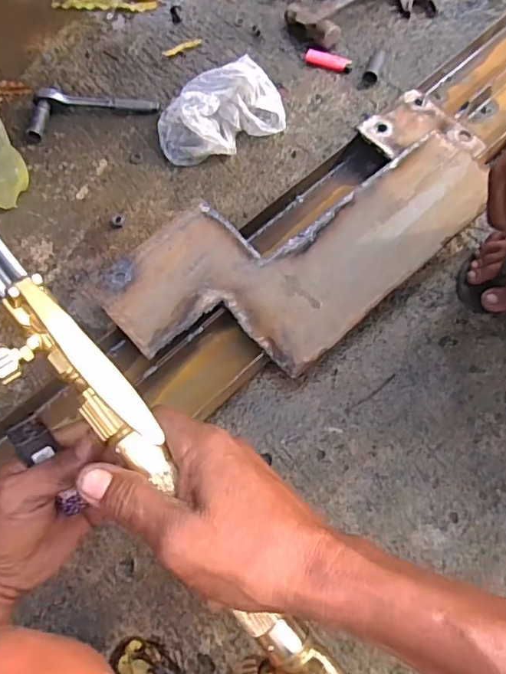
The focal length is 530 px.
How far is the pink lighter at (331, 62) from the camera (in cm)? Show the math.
Opposite edges: (304, 55), (352, 67)
True size ≈ 8.1 cm
Size in pixels = √((352 - 304)² + (67 - 55)²) = 49 px
Depth = focal length · true size / size in pixels = 530 · 8.1 / 49 = 87.6 cm
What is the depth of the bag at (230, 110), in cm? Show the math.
Opposite edges: (159, 144), (277, 88)
True size ≈ 19.3 cm
Size in pixels = √((277 - 159)² + (144 - 88)²) = 131 px
Depth = focal length · true size / size in pixels = 530 · 19.3 / 131 = 78.1 cm
